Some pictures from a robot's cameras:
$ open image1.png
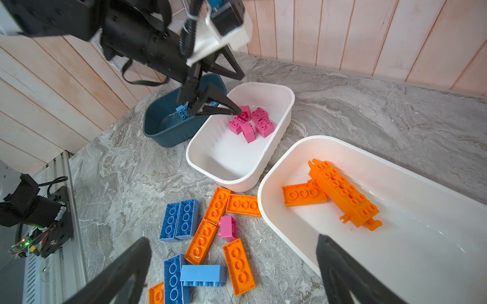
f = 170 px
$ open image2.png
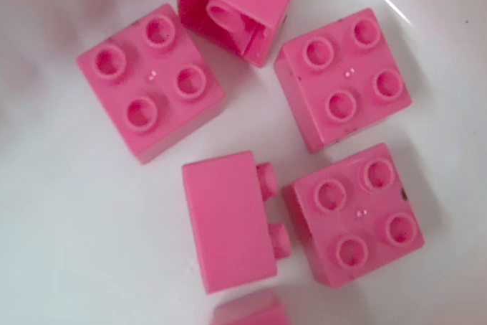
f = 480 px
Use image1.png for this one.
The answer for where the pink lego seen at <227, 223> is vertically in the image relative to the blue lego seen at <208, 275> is up.
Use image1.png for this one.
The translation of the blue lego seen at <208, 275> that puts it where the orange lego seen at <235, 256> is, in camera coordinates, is 4.0 centimetres to the right, 1.2 centimetres up and 2.3 centimetres forward.
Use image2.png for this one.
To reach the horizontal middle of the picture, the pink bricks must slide right.
